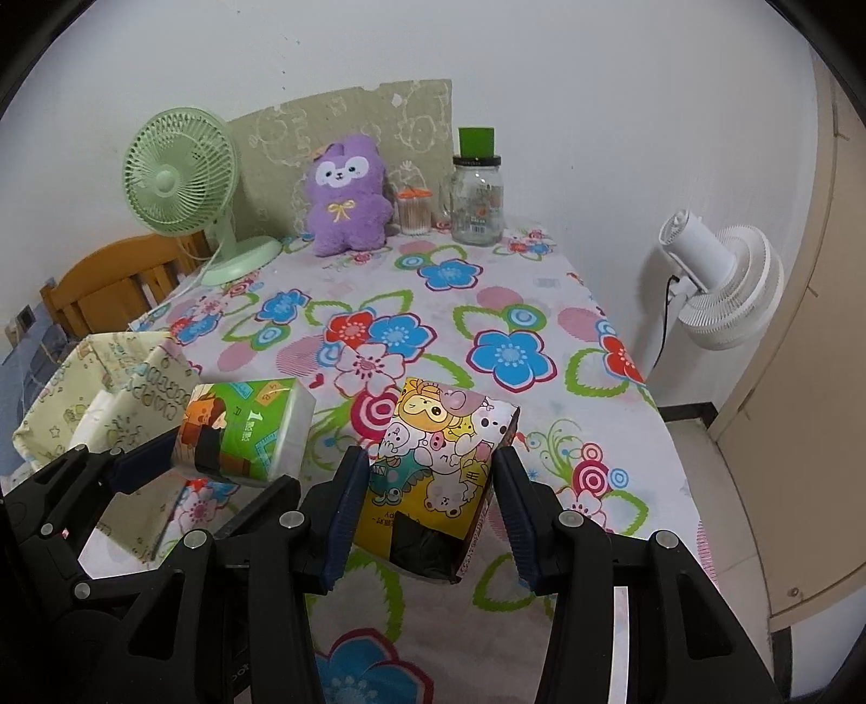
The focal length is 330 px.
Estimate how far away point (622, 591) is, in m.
0.15
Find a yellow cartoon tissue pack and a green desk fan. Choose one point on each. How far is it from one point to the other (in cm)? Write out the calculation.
Yellow cartoon tissue pack: pixel (428, 492), depth ≈ 11.3 cm
Green desk fan: pixel (182, 164), depth ≈ 30.2 cm
Gap in the image plane ≈ 48.2 cm
Depth gap = 30.2 − 11.3 = 18.9 cm
Straight-line distance = √(gap in the image plane² + depth gap²) = √(48.2² + 18.9²) = 51.8 cm
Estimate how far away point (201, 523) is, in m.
0.18
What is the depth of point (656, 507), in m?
0.18
